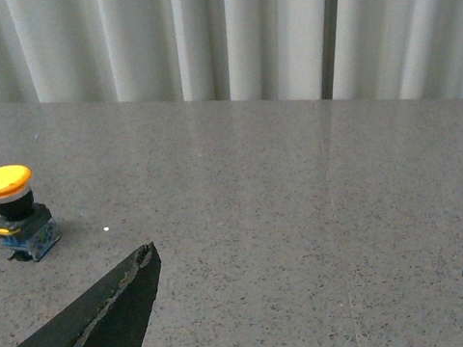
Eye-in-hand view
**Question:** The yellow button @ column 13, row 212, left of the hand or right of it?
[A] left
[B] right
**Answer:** [A]

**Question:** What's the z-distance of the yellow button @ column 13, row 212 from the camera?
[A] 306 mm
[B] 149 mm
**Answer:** [A]

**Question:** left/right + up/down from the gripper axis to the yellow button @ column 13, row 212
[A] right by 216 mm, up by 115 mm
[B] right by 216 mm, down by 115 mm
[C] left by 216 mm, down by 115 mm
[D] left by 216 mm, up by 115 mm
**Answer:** [C]

